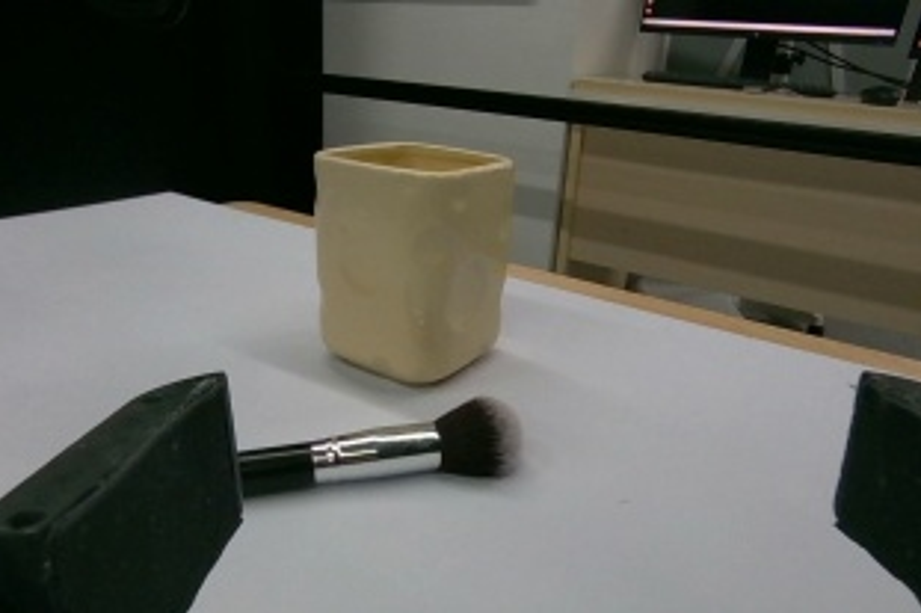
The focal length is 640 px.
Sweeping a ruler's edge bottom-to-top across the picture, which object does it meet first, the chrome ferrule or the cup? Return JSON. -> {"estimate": "the chrome ferrule"}
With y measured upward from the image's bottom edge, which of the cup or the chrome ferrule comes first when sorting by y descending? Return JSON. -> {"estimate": "the cup"}
